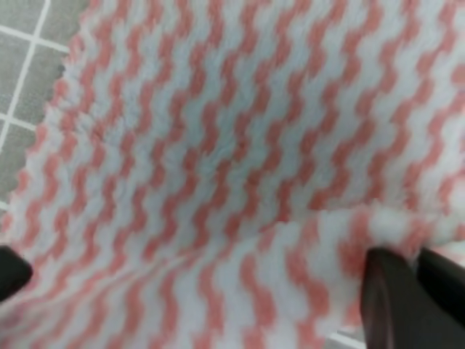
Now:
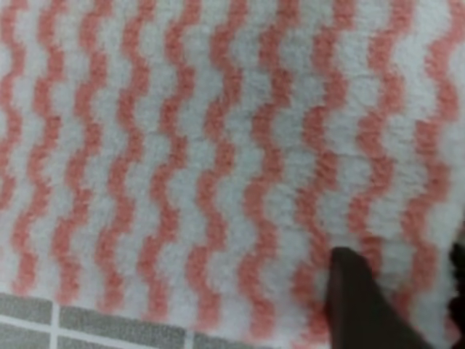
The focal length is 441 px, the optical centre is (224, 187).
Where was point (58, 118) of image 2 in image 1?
[221, 33]
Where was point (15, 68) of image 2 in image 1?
out of view
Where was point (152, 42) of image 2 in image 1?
out of view
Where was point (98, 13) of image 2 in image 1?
out of view
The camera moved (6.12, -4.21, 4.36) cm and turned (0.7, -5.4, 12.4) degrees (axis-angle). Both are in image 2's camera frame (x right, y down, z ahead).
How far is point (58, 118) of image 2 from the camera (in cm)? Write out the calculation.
Same point in image 1: (221, 33)
Lens distortion: small
With the camera's turn undone = (221, 33) rotated by (-0.7, 5.4, -12.4) degrees = (230, 39)
Disparity in x = 230 - 58 = 172 px
Pixels from centre = 230 - 224 = 6 px
Depth = (focal length * move right - pixels from centre * move ahead) / disparity = (441 * 6.12 - 6 * 4.36) / 172 = (2698.92 - 26.16) / 172 = 2672.76 / 172 = 15.5 cm
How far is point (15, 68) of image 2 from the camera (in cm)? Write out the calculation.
Same point in image 1: out of view, so can't triangulate
Estimated depth ~ 15.8 cm
